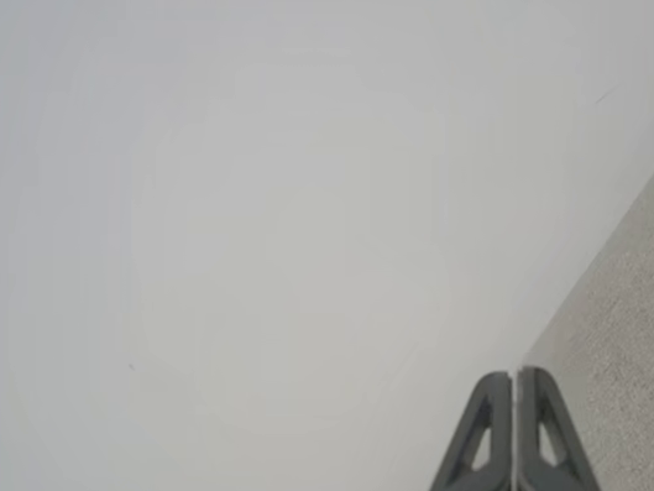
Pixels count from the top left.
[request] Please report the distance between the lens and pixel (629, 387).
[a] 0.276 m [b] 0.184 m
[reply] [a] 0.276 m
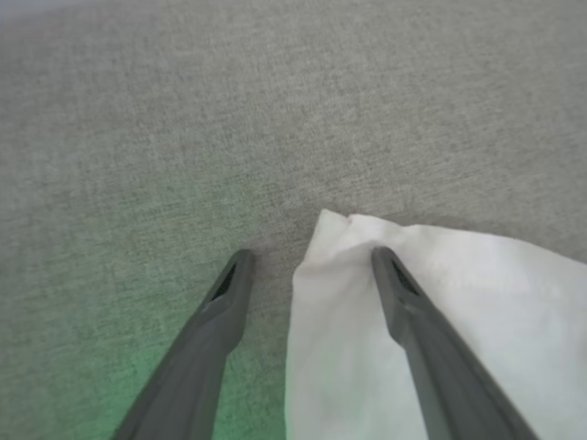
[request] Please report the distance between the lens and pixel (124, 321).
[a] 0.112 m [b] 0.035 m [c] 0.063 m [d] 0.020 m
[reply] [a] 0.112 m
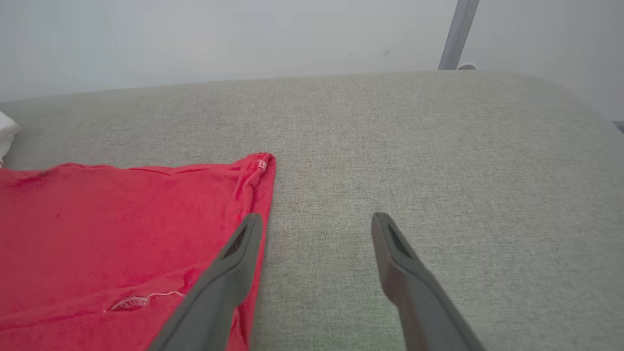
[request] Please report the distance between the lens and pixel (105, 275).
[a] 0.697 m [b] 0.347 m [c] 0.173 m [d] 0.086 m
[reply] [c] 0.173 m
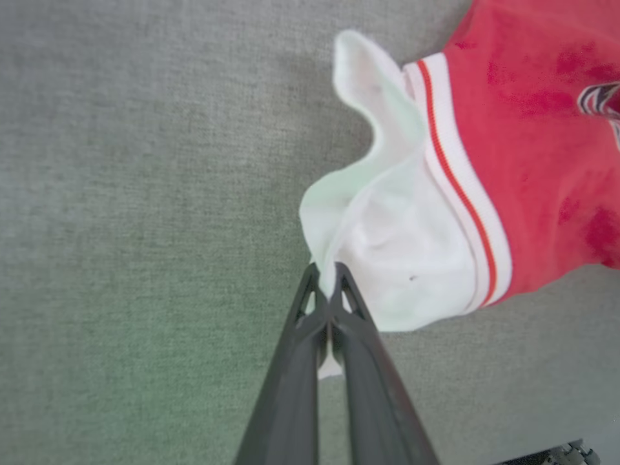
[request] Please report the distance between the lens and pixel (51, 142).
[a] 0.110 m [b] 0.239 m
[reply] [a] 0.110 m
